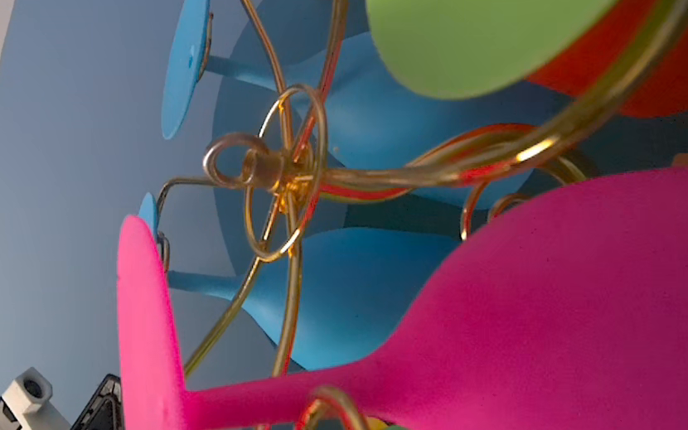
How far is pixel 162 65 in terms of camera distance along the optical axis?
0.76 meters

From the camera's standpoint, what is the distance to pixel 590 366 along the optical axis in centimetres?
13.4

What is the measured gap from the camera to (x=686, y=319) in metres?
0.14

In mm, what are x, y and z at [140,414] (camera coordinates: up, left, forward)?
(-41, 44, 117)

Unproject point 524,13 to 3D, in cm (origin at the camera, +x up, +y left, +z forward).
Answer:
(2.8, -2.5, 9.3)

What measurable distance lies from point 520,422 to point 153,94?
2.362 feet

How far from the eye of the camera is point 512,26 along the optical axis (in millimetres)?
95

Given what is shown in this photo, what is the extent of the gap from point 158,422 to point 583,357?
86 millimetres

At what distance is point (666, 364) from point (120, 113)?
72.4cm

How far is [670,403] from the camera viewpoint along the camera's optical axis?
0.13 meters

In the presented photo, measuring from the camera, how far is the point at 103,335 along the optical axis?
760mm

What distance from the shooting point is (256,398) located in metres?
0.12

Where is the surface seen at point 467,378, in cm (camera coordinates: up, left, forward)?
(-3.2, -2.4, 13.5)

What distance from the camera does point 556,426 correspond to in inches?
5.25

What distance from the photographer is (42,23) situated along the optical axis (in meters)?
0.67
